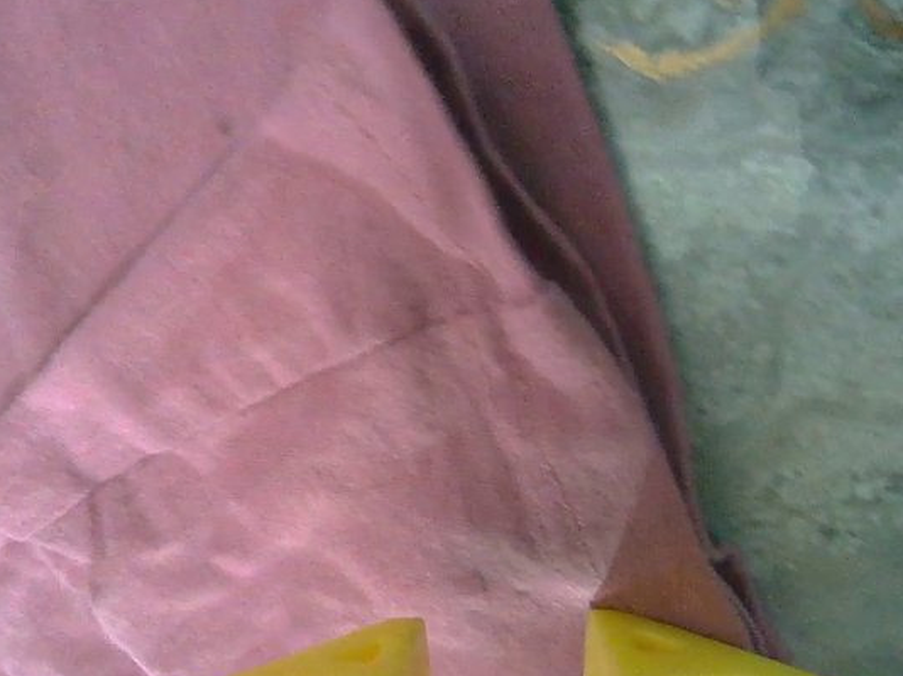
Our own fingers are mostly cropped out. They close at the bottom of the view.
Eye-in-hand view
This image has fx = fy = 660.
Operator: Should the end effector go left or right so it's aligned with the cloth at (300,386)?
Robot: left
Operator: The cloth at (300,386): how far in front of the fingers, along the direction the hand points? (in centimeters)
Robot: 2.2 cm
